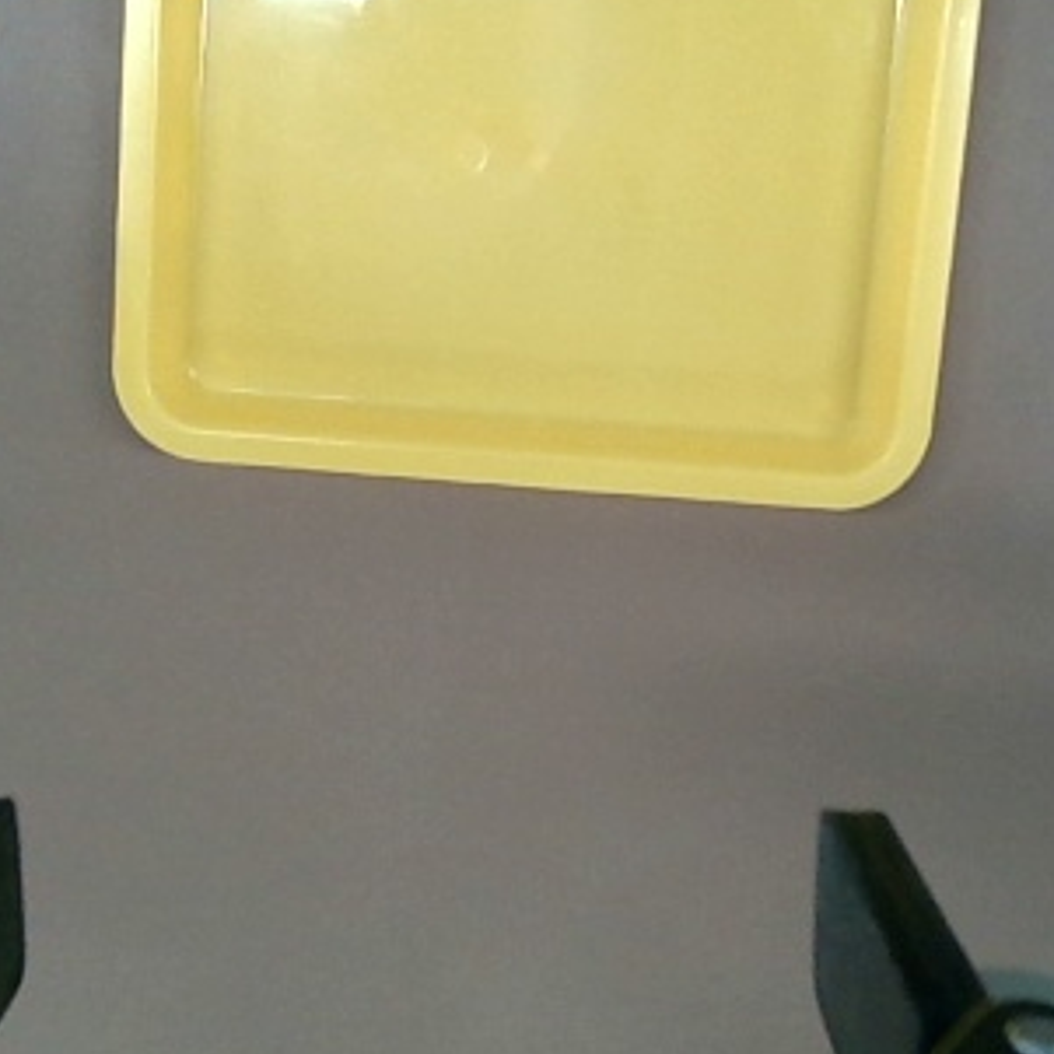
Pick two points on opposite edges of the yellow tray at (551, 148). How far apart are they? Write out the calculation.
True size ≈ 33.9 cm
Opposite edges: (119, 119), (961, 181)
Apparent size = √((961 - 119)² + (181 - 119)²) = 844 px
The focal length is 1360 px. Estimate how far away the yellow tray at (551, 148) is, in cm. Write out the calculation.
Depth = focal length · true size / apparent size = 1360 · 33.9 / 844 = 54.6 cm
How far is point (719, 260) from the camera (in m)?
0.569
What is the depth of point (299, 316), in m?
0.575
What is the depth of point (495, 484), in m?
0.581
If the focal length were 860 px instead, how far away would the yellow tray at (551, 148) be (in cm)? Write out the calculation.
Depth = focal length · true size / apparent size = 860 · 33.9 / 844 = 34.5 cm
